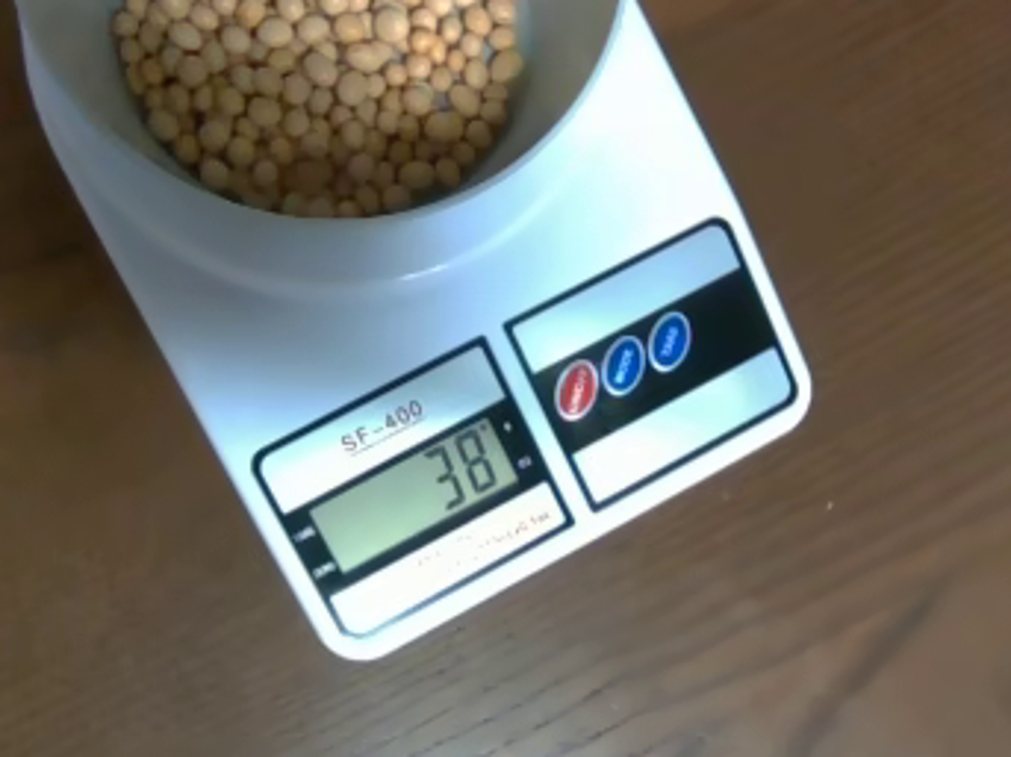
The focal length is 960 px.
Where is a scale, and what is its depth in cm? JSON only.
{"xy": [682, 351], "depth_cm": 25.7}
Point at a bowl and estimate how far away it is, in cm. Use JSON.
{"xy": [328, 189], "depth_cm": 21.7}
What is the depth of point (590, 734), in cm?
27.2
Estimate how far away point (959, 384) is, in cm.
28.8
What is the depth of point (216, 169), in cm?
20.9
